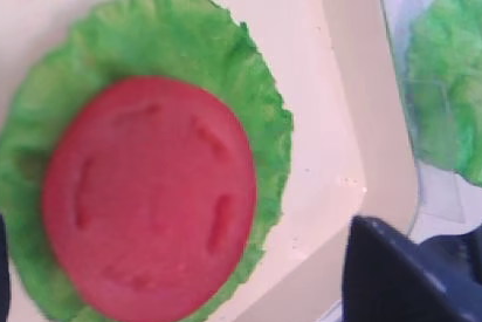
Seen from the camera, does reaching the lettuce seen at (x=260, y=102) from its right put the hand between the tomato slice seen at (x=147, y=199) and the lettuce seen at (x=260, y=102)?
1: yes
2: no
2
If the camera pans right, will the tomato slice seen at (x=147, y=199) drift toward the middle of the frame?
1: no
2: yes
1
